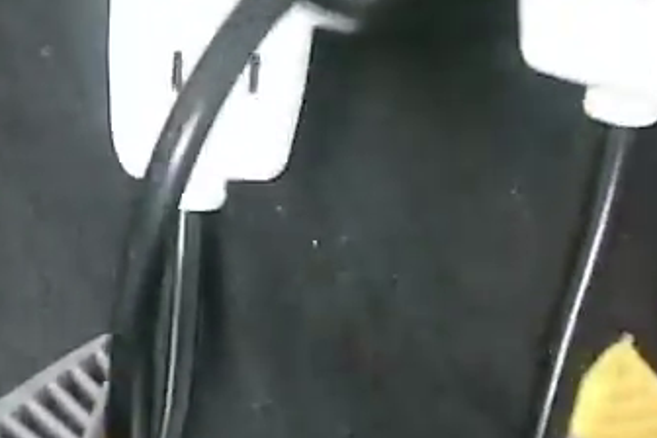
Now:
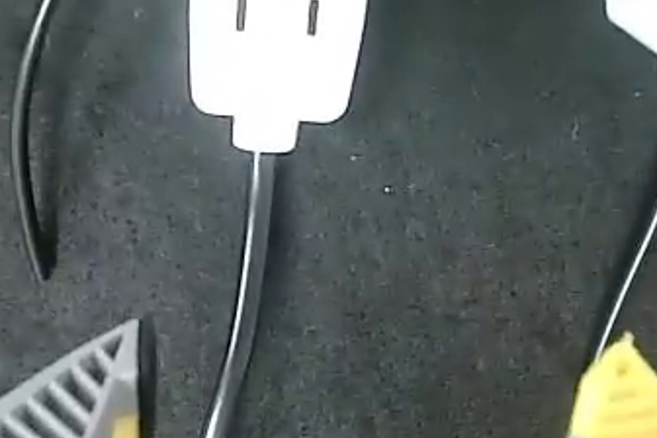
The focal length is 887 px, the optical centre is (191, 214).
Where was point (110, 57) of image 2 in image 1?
[18, 98]
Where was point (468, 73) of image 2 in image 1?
[400, 123]
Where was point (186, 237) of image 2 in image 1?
[102, 289]
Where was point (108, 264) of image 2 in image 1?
[19, 316]
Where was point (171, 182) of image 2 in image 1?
[85, 231]
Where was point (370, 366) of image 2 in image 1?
[297, 425]
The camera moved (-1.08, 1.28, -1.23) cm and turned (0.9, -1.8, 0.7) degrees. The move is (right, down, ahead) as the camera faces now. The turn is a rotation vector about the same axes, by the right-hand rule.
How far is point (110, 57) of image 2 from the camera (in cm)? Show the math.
In image 1: (18, 98)
Lens distortion: small
With the camera's turn undone = (18, 98) rotated by (-0.9, 1.8, -0.7) degrees = (46, 115)
Parallax in x = 46 - 110 = -64 px
Pixels from centre = 46 - 191 = -145 px
Depth = (focal length × move right - pixels from centre × move ahead) / parallax = (887 × (-1.08) - (-145) × (-1.23)) / (-64) = (-957.96 - 178.35) / (-64) = -1136.31 / (-64) = 17.8 cm
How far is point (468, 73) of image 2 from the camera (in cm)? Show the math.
In image 1: (400, 123)
Lens distortion: small
With the camera's turn undone = (400, 123) rotated by (-0.9, 1.8, -0.7) degrees = (428, 134)
Parallax in y = 134 - 73 = 61 px
Pixels from centre = 134 - 214 = -80 px
Depth = (focal length × move down - pixels from centre × move ahead) / parallax = (887 × 1.28 - (-80) × (-1.23)) / 61 = (1135.36 - 98.4) / 61 = 1036.96 / 61 = 17.0 cm
